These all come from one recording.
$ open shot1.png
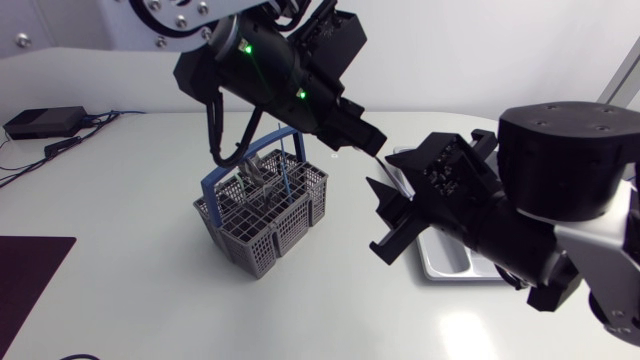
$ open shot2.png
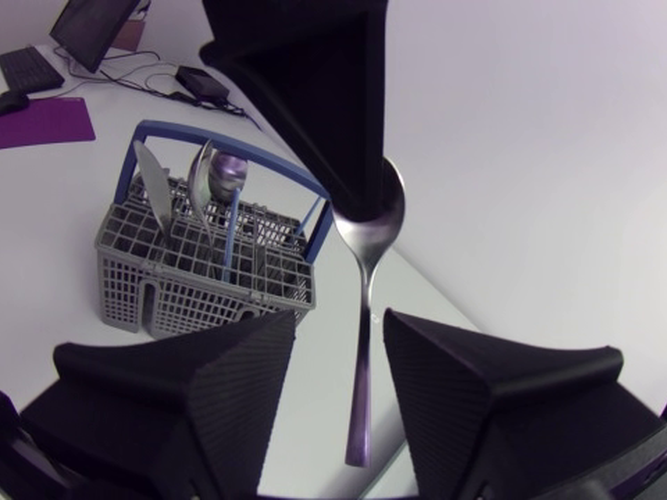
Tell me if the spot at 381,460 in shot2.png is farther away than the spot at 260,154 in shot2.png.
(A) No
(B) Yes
B
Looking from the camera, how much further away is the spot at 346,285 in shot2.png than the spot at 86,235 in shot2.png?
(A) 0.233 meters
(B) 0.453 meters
A
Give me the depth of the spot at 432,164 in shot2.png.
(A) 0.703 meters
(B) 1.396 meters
A
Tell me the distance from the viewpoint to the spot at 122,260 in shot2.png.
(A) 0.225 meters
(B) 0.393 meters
A
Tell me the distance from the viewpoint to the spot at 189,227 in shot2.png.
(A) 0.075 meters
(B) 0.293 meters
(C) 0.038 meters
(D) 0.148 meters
B
